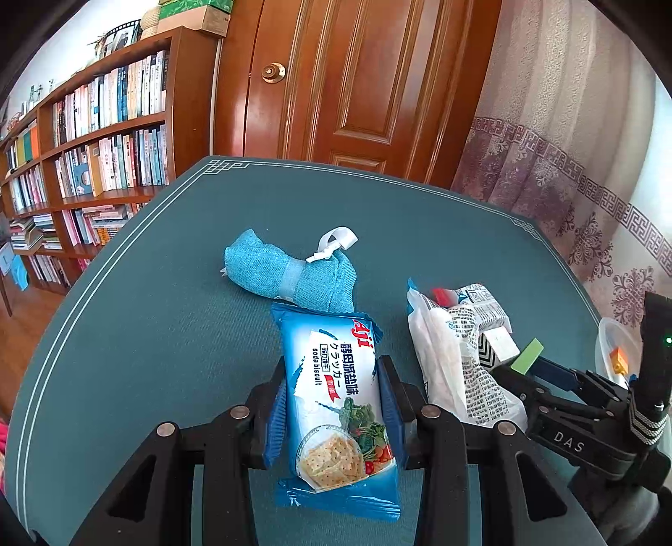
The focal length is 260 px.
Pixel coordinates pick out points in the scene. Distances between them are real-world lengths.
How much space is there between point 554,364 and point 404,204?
308 mm

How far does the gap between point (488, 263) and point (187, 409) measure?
0.366 metres

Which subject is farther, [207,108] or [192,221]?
[207,108]

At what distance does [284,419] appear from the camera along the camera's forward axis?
0.092 metres

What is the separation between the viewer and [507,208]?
49.1 cm

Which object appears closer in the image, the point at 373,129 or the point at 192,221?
the point at 192,221

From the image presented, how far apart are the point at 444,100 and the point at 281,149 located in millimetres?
558

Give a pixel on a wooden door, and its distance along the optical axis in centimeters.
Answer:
(357, 84), 58.7 centimeters

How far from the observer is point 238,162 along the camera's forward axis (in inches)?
16.36

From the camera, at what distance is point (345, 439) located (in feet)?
0.294

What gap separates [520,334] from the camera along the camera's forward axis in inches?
8.88

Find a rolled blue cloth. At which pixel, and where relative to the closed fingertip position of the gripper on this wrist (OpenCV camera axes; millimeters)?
(290, 273), offset (-34, -50, 57)

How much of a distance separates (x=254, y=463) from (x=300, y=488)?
3.5 centimetres

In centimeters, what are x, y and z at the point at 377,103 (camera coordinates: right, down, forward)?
(12.2, -59.1, 62.9)

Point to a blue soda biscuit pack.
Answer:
(336, 403)

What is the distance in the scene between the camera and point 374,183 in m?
0.418

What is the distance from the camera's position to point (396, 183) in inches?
17.21

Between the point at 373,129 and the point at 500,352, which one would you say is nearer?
the point at 500,352

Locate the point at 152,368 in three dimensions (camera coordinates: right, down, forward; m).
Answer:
(-0.132, 0.053, 0.144)

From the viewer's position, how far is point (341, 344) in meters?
0.114

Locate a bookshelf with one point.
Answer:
[84,139]
